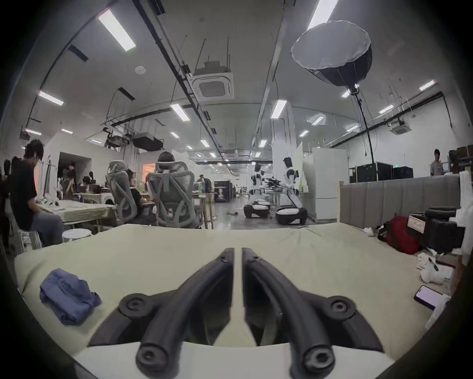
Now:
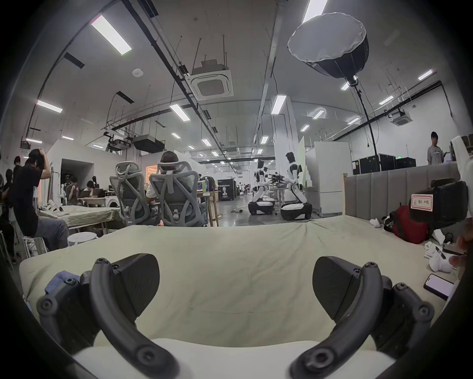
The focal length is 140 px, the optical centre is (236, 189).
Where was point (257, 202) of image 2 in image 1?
[253, 205]
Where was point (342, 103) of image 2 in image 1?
[342, 111]
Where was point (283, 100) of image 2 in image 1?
[283, 104]
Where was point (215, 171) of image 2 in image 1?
[212, 172]
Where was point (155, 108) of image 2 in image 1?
[155, 106]
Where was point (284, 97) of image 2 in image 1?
[284, 102]
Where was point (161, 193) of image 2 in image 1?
[157, 192]
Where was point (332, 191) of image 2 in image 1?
[328, 197]
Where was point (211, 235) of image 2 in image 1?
[205, 238]
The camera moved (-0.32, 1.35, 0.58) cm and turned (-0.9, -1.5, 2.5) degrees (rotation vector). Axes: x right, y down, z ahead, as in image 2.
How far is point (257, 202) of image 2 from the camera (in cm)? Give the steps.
In image 1: (253, 205)
Lens distortion: small
Corrected for the turn = (253, 205) rotated by (0.9, 1.5, -2.5) degrees = (257, 202)
Shift in x = 257 − 257 = 0 px, too small to triangulate
Depth by eye ≈ 389.8 cm
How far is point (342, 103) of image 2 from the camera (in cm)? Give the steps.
In image 1: (342, 111)
Lens distortion: too large to triangulate
Depth by eye ≈ 500.7 cm
